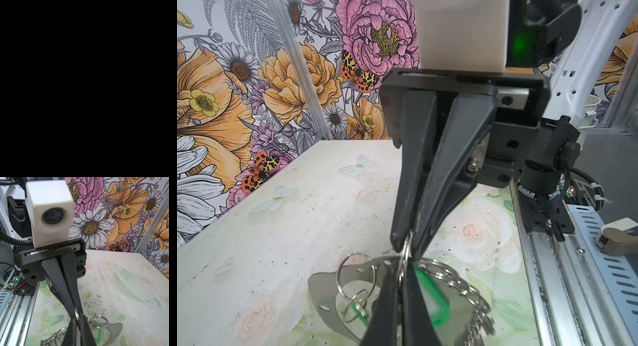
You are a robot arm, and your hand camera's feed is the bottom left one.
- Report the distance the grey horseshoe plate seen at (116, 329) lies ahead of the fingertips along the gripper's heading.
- 5.0 in
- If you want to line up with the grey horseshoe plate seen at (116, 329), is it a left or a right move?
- right
